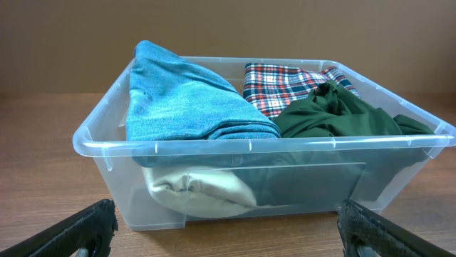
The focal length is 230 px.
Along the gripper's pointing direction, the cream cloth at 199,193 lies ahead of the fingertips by 11.1 cm.
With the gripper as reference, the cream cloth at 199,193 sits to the left.
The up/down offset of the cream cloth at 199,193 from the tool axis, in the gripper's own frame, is 8.9 cm down.
